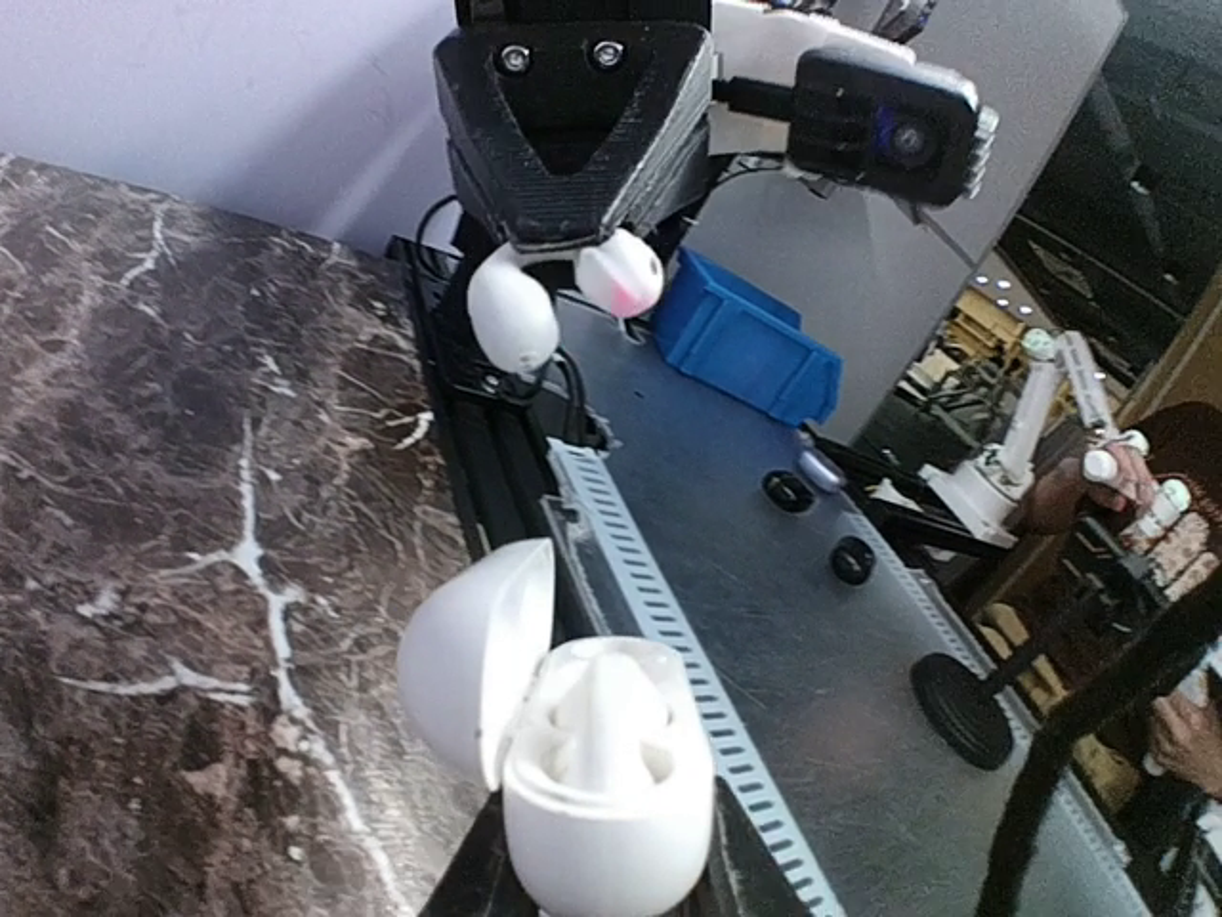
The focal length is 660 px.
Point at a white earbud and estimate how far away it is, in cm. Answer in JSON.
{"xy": [617, 272], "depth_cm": 9.9}
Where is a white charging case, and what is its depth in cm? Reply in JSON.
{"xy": [583, 730], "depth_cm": 6.7}
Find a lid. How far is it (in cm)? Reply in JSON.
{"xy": [478, 640], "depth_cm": 7.8}
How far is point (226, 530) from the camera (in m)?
0.252
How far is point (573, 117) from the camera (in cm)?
13.8
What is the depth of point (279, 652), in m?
0.222
